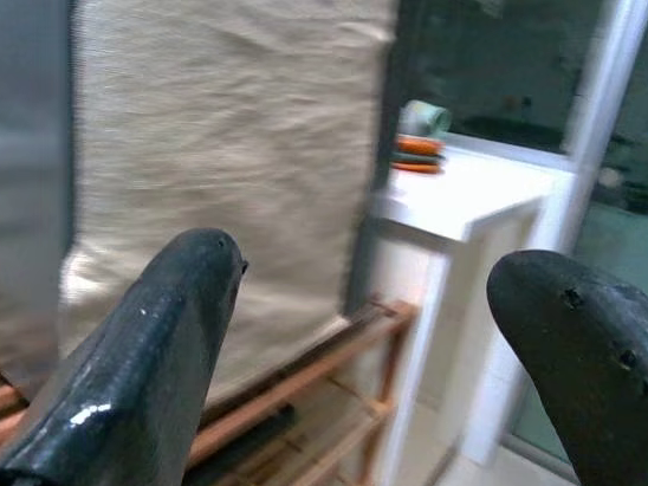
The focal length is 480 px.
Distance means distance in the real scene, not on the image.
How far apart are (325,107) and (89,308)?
0.261m

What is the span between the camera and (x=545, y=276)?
0.265 feet

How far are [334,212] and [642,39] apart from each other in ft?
3.188

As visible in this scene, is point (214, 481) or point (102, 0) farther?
point (214, 481)

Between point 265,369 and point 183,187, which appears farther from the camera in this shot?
point 265,369

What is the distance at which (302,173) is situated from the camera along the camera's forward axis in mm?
436

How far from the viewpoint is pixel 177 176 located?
0.332 m

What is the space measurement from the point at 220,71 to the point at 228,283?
0.928 feet

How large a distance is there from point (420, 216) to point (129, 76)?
1.594 ft

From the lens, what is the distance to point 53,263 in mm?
325

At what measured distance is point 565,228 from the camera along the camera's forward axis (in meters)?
1.048

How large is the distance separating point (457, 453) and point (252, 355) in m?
0.938

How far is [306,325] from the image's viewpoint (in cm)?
51.4

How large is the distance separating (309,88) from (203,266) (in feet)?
1.186

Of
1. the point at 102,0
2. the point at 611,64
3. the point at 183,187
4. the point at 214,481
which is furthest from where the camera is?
the point at 611,64

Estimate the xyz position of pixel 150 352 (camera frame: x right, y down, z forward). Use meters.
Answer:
(-0.022, 0.014, 0.061)

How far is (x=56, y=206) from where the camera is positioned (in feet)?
1.017

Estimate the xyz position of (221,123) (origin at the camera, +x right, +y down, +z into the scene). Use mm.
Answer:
(-76, -89, 349)

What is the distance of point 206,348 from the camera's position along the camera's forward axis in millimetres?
81

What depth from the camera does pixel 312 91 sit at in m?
0.417

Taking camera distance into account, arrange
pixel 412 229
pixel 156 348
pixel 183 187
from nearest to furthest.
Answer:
pixel 156 348, pixel 183 187, pixel 412 229

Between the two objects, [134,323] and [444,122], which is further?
[444,122]

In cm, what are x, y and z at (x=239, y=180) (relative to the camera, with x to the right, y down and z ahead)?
(-6.8, -5.0, 37.7)
